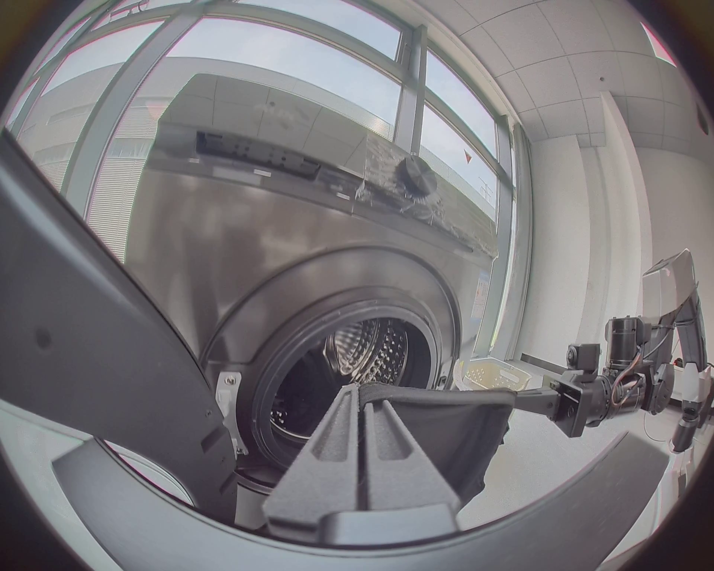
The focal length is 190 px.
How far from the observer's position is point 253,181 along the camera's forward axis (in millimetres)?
149

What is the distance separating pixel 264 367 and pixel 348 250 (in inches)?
6.18

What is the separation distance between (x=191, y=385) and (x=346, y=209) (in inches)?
8.02

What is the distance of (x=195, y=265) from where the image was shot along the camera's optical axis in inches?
5.41

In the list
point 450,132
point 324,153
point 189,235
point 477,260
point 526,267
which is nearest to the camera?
point 189,235

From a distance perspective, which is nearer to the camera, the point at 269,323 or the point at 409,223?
the point at 269,323

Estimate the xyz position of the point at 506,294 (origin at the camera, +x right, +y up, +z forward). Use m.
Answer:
(1.555, -0.097, 1.705)

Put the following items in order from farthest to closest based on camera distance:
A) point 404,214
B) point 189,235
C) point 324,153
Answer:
point 404,214, point 324,153, point 189,235

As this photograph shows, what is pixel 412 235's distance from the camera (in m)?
0.247

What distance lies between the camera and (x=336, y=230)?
197 mm

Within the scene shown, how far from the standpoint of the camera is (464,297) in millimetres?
342

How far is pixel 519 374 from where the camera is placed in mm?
698

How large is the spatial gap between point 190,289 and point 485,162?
7.728 feet

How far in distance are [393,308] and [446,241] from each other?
0.453 ft

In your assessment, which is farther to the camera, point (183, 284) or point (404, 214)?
point (404, 214)

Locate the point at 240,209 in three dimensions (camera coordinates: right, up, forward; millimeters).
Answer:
(-102, 66, 149)

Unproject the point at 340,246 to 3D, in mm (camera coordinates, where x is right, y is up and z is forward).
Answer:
(-17, 41, 203)

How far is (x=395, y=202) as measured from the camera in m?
0.220

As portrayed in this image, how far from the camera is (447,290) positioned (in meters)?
0.312

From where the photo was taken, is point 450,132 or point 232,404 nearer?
point 232,404

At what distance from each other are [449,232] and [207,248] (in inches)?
12.31

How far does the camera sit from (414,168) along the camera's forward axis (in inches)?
8.68

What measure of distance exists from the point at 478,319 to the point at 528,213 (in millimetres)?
2189
